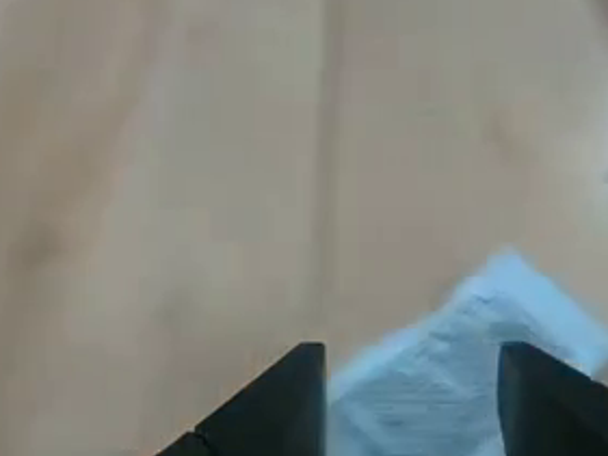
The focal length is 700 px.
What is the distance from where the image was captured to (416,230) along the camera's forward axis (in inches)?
6.18

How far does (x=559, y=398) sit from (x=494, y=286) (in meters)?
0.068

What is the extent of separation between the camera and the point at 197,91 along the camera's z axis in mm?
178

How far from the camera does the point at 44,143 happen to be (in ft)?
0.520

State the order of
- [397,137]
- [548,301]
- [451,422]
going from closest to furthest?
1. [451,422]
2. [548,301]
3. [397,137]

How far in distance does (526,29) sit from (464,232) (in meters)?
0.098

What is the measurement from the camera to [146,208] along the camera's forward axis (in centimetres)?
15.0

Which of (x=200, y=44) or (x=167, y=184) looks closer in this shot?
(x=167, y=184)

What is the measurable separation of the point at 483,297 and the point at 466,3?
0.403 feet

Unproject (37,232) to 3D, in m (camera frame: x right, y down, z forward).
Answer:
(-0.052, 0.001, 0.142)

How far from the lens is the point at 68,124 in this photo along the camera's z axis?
6.43 inches

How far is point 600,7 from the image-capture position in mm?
242

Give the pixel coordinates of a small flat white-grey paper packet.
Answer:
(455, 392)

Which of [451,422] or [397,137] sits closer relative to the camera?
[451,422]

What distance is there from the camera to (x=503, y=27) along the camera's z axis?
22.2 cm

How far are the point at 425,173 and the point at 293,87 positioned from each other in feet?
0.140

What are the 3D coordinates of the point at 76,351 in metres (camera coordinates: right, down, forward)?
(-0.040, 0.022, 0.126)

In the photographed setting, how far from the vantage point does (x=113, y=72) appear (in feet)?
0.584
